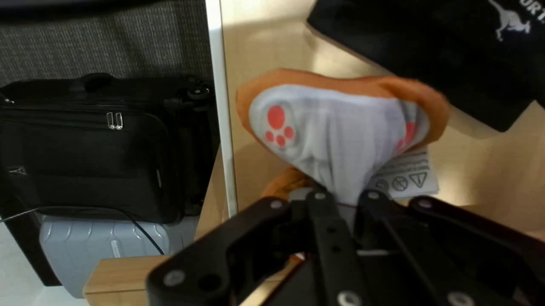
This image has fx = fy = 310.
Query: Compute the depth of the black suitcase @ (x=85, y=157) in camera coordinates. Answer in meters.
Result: 0.756
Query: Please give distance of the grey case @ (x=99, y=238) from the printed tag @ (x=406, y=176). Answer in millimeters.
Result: 970
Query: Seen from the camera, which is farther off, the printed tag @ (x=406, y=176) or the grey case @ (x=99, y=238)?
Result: grey case
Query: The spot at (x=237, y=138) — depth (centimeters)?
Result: 23.2
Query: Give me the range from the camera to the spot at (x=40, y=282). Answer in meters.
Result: 1.165
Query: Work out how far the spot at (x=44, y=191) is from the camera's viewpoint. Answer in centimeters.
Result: 81.6
